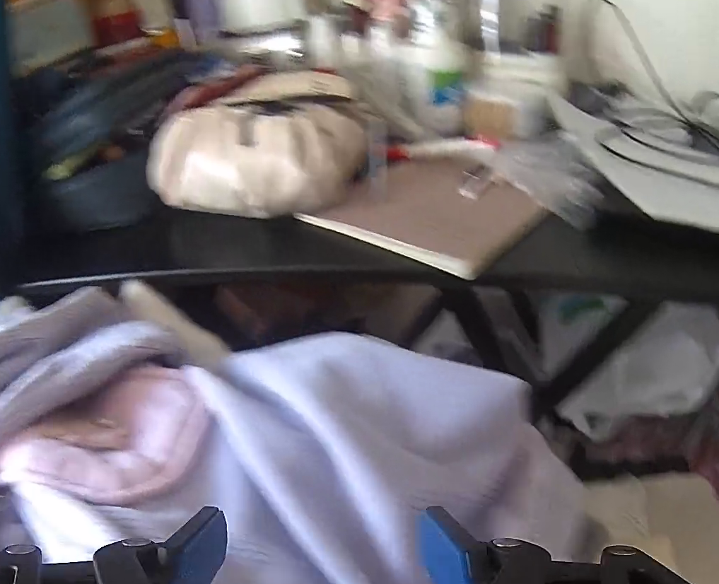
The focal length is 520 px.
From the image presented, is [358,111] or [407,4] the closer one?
[358,111]

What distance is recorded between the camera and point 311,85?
531 mm

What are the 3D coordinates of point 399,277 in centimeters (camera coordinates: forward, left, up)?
(42.6, -3.2, 1.2)

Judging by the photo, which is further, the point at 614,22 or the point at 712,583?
the point at 614,22

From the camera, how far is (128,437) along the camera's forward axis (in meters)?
0.240

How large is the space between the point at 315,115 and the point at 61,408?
0.339m

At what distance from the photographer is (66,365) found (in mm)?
255

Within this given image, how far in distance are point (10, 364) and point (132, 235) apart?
0.894 ft

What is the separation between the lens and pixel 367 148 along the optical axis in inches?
20.49

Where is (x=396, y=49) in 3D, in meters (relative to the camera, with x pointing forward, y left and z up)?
(0.636, -0.052, 0.316)

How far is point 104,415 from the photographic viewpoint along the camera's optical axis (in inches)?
9.89

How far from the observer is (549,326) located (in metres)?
0.922

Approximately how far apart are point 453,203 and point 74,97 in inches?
15.50

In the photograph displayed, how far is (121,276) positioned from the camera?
456 millimetres

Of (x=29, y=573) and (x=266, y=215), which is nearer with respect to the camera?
(x=29, y=573)

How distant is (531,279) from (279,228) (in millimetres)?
228

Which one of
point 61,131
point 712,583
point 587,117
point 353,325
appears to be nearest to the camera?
point 712,583

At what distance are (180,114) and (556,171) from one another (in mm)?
368

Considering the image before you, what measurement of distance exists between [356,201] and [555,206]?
0.187 metres

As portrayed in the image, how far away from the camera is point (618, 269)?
418 millimetres

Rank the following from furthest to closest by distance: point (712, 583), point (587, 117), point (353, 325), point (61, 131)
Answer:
point (353, 325) → point (587, 117) → point (61, 131) → point (712, 583)

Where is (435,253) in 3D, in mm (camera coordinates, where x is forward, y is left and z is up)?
(416, -60, 31)

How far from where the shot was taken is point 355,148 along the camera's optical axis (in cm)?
49.9
